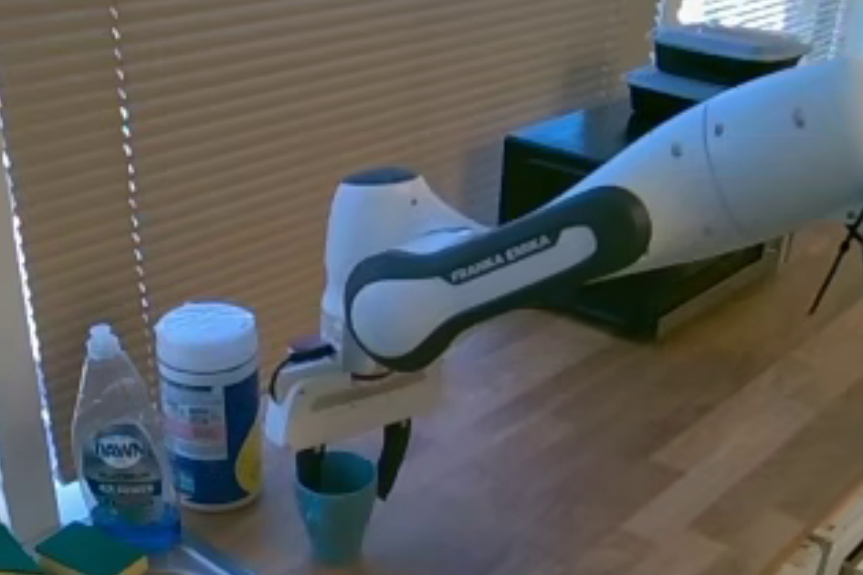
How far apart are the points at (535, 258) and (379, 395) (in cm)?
29.9
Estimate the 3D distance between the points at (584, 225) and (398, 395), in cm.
34.2
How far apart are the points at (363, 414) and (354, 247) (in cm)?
17.9
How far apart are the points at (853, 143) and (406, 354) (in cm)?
34.2
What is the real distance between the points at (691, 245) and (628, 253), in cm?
4.8
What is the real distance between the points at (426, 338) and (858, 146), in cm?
32.2
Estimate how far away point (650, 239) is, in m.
0.777
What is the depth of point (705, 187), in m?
0.755
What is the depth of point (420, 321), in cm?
85.9
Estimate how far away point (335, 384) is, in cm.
103.1
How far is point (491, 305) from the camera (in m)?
0.830
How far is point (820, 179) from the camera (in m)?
0.722
